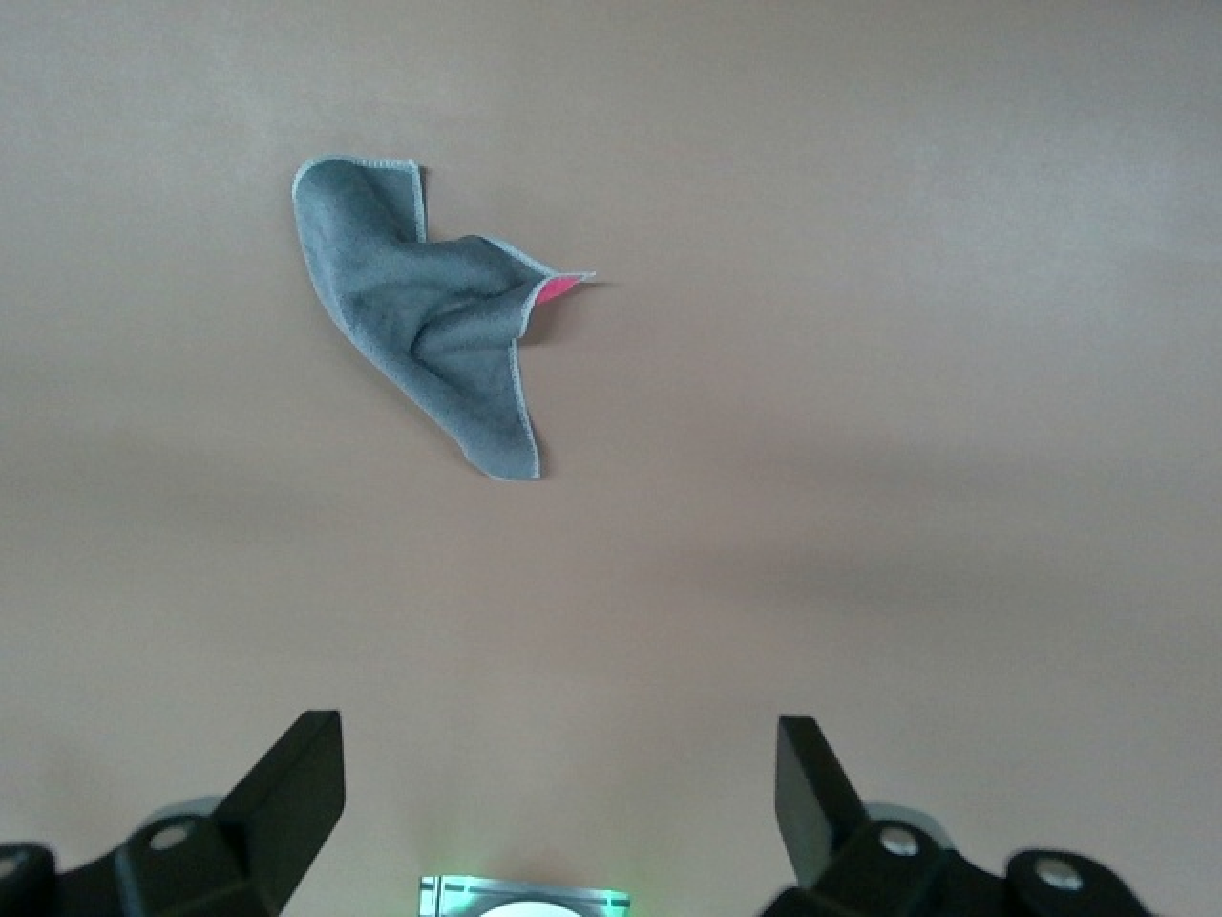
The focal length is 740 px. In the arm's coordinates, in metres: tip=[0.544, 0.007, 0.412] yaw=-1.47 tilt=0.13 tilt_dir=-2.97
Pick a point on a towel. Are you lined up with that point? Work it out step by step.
Towel: at (434, 314)
Where the gripper would land: (591, 408)
Offset right in the image ≈ -0.111 m
Offset up in the image ≈ 0.073 m
Image right, in the arm's axes = (cos(yaw), sin(yaw)) = (cos(-1.47), sin(-1.47)) = (0.101, -0.995)
Image up, in the arm's axes = (-sin(yaw), cos(yaw)) = (0.995, 0.101)
Move = offset right · image right + offset up · image up = -0.111 · (0.101, -0.995) + 0.073 · (0.995, 0.101) = (0.061, 0.118) m
Goal = tip + move = (0.544, 0.007) + (0.061, 0.118) = (0.605, 0.125) m
Distance to move = √(0.061² + 0.118²) = 0.133 m
Lined up (within 0.02 m)? 0.133 ≥ 0.02, so no
